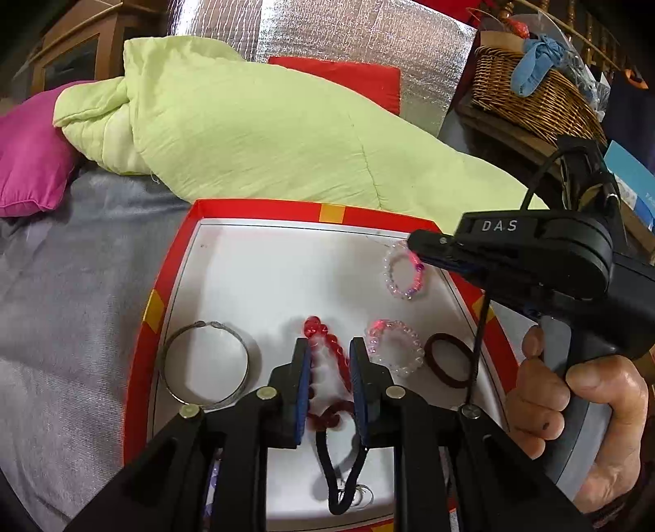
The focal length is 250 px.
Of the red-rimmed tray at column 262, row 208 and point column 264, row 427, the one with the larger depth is the red-rimmed tray at column 262, row 208.
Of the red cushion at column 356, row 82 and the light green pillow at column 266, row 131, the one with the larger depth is the red cushion.
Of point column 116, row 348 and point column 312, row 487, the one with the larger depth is point column 116, row 348.
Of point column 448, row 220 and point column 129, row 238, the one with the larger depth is point column 448, row 220.
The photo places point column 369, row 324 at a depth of 7.5 inches.
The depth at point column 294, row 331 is 6.8 inches.
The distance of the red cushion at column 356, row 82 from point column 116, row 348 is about 31.9 inches.
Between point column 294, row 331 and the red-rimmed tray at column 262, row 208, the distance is 5.1 inches.
